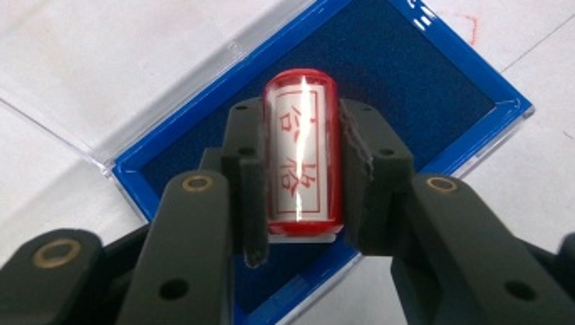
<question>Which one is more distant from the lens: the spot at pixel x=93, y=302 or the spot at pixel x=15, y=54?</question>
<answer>The spot at pixel x=15, y=54</answer>
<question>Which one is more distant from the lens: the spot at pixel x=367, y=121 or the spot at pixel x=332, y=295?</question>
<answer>The spot at pixel x=332, y=295</answer>
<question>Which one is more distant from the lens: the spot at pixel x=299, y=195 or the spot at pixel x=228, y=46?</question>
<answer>The spot at pixel x=228, y=46</answer>
